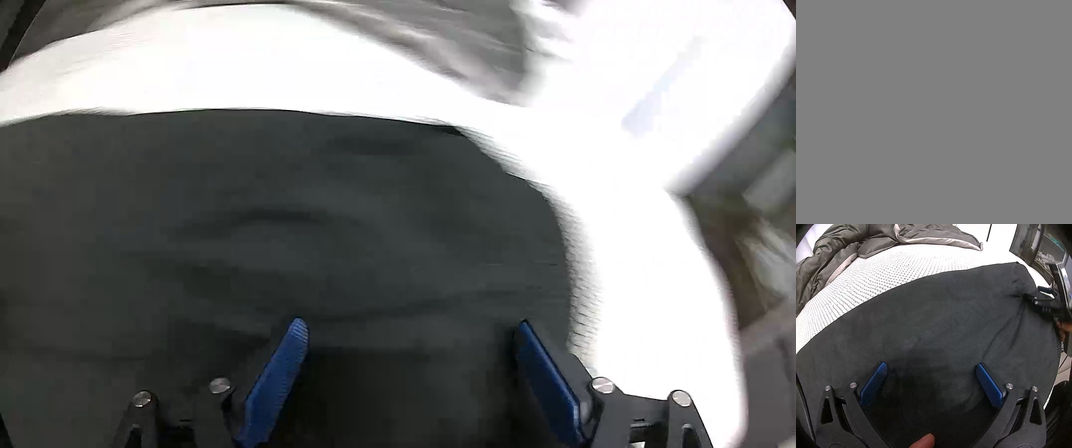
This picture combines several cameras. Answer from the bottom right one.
Report the depth value at the point at x=1022, y=328.
Options: 9.2 centimeters | 13.5 centimeters
13.5 centimeters
Kindly provide the distance between the point at x=967, y=356 and the point at x=1022, y=328.
Options: 42.7 centimeters | 22.9 centimeters | 12.3 centimeters | 79.3 centimeters
12.3 centimeters
Determine whether the point at x=892, y=353 or the point at x=935, y=246 is closer to the camera.
Options: the point at x=935, y=246 | the point at x=892, y=353
the point at x=892, y=353
Tell me which of the point at x=967, y=356 and the point at x=945, y=304 is more distant from the lens.
Options: the point at x=967, y=356 | the point at x=945, y=304
the point at x=945, y=304
The point at x=861, y=361: less than 4.4 centimeters from camera?
Options: No | Yes
No
distance from the point at x=922, y=372 to the point at x=861, y=361?
Options: 7.5 centimeters | 13.5 centimeters
7.5 centimeters
The point at x=922, y=372: more than 7 centimeters from the lens or not?
Options: No | Yes
Yes
